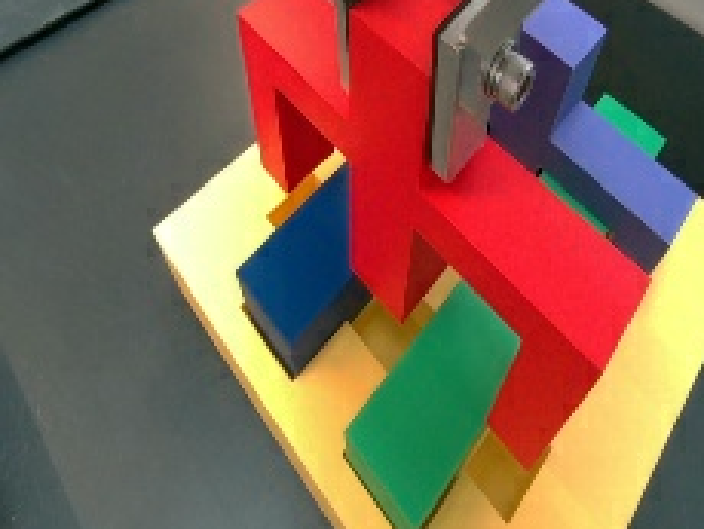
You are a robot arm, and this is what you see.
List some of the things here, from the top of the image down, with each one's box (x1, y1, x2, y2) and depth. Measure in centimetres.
green block: [594, 95, 667, 159]; 25.9 cm
purple block: [545, 104, 695, 272]; 21.3 cm
blue block: [236, 165, 370, 376]; 20.5 cm
green block: [539, 171, 609, 235]; 23.8 cm

